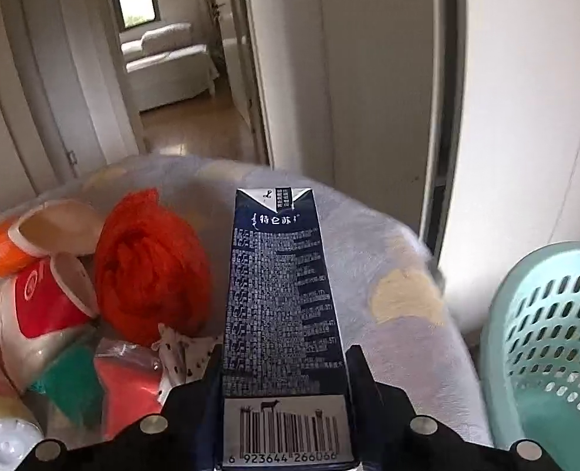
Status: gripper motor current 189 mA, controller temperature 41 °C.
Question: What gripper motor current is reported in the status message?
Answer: The reported gripper motor current is 189 mA.

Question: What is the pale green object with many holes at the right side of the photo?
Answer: A perforated plastic basket

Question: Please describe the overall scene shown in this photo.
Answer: A dark blue printed carton is held upright by a black gripper in front of a grey surface with yellowish patches. Assorted items, including a bright red crumpled bundle, are gathered on the left, and a perforated container stands on the right. A doorway in the background opens onto a room with a wooden floor and a white piece of furniture.

Question: How far does the barcode at x=285, y=433 lie from the point of view of this shot? (Unit: mm) Roughly is fine.
Answer: 84

Question: Hey, which is nearer the camera, the crumpled red bag at x=151, y=265 or the spot at x=567, y=435?
Answer: crumpled red bag at x=151, y=265

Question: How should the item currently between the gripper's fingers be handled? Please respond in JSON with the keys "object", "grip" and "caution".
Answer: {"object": "dark blue printed carton", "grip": "hold it by its opposite sides with gentle, even pressure", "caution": "avoid squeezing hard, as the carton may crush or leak"}

